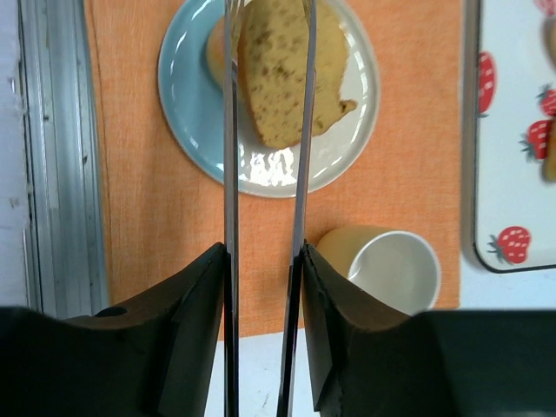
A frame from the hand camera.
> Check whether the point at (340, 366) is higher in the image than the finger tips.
Nope.
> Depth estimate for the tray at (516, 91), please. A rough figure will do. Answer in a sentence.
The camera is 40 cm from the tray at (516, 91).
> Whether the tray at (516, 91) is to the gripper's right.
yep
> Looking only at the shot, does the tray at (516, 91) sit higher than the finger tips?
Yep.
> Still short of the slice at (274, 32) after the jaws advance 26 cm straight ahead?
nope
